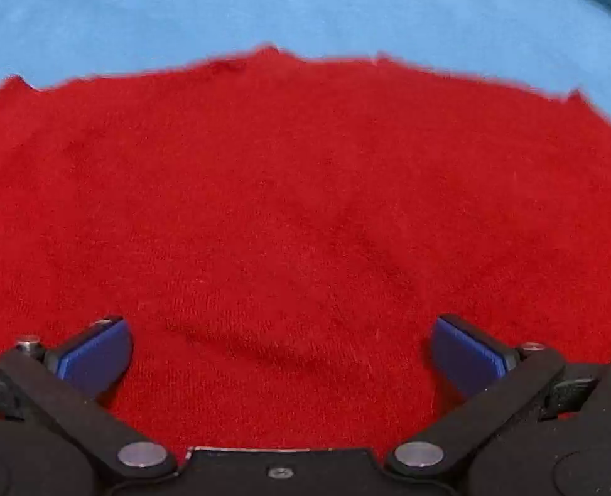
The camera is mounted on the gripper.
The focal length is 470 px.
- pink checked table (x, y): not in view
- red knitted garment (x, y): (274,210)
- the point at (151,410) camera distance: 119 millimeters
